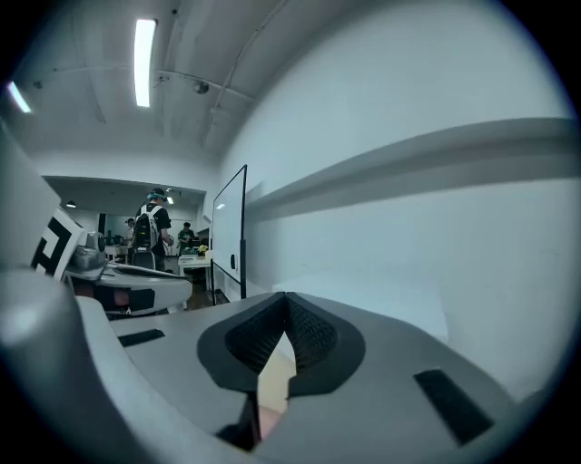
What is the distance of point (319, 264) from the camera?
2.597 feet

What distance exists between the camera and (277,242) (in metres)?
1.132

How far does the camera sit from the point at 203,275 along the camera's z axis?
2886 millimetres

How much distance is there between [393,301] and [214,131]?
130.82 inches

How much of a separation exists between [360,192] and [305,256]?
51.1 cm

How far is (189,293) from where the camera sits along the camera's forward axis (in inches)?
5.00

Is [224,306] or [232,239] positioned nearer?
[224,306]

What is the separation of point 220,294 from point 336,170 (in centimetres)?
289.2

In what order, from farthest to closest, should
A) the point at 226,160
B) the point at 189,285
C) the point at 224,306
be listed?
the point at 226,160
the point at 189,285
the point at 224,306

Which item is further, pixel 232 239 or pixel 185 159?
pixel 185 159

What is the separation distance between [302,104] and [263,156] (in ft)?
1.729

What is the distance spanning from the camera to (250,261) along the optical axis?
150.4 centimetres

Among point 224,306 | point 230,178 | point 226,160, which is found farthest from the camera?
point 226,160

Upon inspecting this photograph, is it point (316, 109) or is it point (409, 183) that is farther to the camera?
point (316, 109)

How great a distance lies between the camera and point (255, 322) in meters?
0.069

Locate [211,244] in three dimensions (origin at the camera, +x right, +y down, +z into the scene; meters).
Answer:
(-1.082, 0.269, 1.851)

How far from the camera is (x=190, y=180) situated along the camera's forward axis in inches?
94.83

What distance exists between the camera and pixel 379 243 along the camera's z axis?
0.541m

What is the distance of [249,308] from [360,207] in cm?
69.0

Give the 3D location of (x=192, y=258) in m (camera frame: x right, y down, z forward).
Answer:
(-1.755, 0.615, 2.229)

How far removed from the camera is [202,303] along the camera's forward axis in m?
2.000

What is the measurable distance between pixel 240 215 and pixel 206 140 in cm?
257.7

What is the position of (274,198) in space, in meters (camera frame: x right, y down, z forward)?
(-0.094, -0.225, 1.117)
